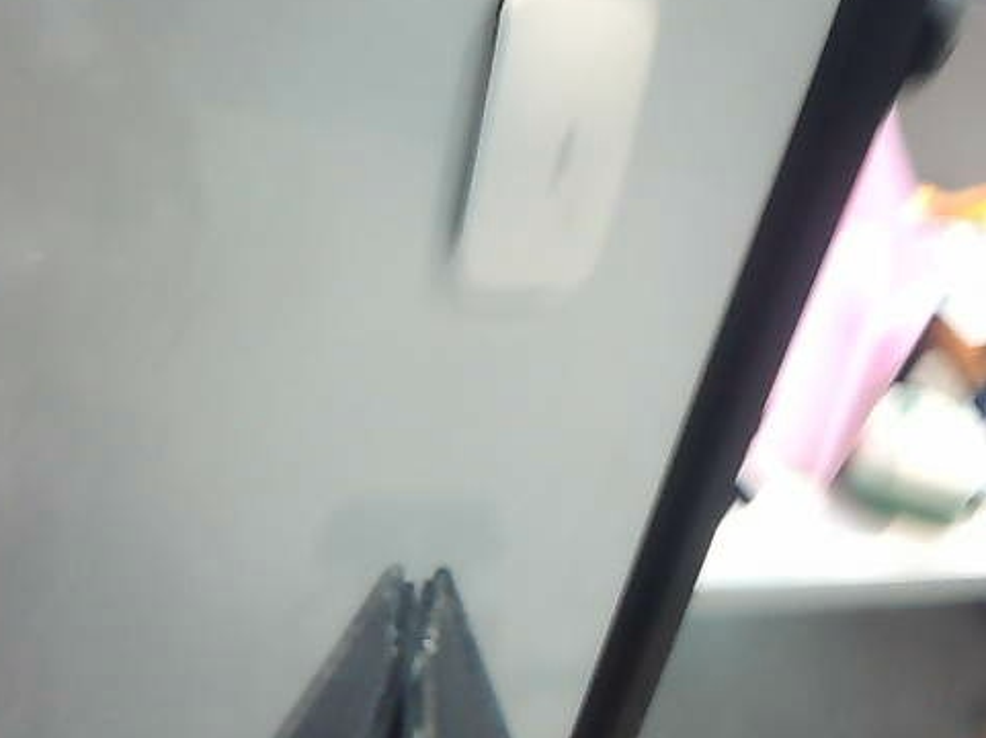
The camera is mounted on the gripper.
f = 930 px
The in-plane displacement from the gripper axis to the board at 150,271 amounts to 5.6 in to the left and 5.1 in down.
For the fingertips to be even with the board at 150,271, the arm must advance 10.1 in.
